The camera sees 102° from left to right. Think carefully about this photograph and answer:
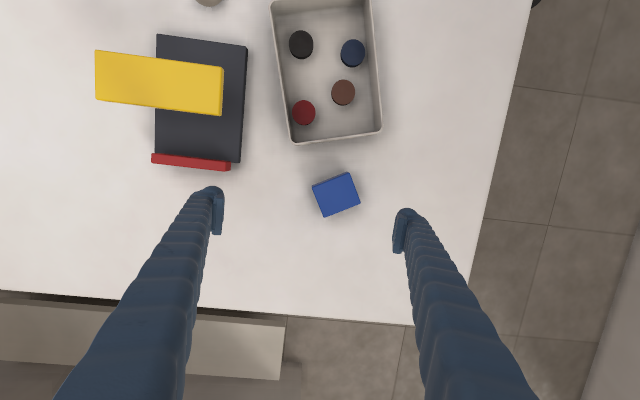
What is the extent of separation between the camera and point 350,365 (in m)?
1.35

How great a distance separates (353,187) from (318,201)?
55mm

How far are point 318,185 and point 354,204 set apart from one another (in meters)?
0.06

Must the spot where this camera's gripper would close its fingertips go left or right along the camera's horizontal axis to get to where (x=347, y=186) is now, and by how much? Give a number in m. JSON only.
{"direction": "right", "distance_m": 0.051}

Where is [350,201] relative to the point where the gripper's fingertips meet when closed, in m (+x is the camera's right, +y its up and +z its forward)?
(0.056, 0.017, 0.084)

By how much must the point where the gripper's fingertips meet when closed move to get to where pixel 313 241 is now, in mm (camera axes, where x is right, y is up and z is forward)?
(1, -47, 119)

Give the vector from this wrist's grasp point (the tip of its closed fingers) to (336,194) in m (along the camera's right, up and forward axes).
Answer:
(0.035, 0.028, 0.082)

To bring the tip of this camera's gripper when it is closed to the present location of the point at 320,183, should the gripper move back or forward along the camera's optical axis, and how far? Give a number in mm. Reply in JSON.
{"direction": "forward", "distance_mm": 82}

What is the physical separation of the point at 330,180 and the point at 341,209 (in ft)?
0.15

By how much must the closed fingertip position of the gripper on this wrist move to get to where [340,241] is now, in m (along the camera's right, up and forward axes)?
(0.044, -0.047, 0.121)

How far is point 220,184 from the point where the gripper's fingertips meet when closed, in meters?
0.18

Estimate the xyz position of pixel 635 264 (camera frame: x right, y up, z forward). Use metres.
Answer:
(1.532, -0.313, 1.273)

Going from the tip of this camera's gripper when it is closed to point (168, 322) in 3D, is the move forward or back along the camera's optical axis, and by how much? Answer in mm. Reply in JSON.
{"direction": "back", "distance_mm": 224}

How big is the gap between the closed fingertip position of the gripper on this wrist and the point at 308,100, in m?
0.18

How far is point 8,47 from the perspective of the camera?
0.36m

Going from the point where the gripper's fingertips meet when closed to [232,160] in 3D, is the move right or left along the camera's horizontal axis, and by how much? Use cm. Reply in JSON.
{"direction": "left", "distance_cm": 11.6}

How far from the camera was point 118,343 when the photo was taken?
0.225ft

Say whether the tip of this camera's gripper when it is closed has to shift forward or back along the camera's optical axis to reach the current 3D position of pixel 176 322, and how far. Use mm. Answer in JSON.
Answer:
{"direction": "back", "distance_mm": 223}

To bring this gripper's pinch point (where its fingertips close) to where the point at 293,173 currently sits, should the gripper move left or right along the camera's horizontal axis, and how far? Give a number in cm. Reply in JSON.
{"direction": "left", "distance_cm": 3.0}

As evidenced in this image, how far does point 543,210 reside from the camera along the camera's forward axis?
1249 mm
